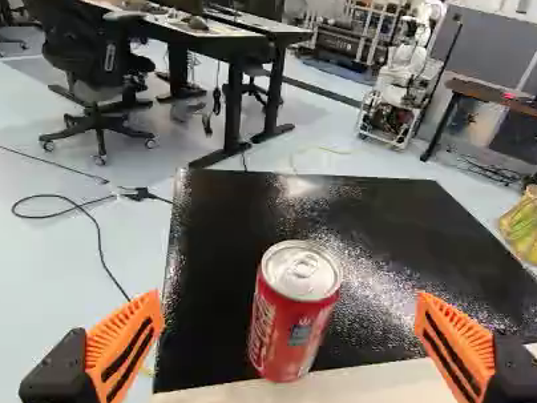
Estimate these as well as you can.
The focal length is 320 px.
Input: Can I get the width of the red cylindrical metal can at (285, 331), in millimeters?
Output: 53 mm
Input: What's the z-distance of the silver lid at (301, 269) from the camera, in millimeters?
Output: 213 mm
Input: Please report the distance between the lens and the red cylindrical metal can at (285, 331). Measure in millimeters.
Output: 214 mm
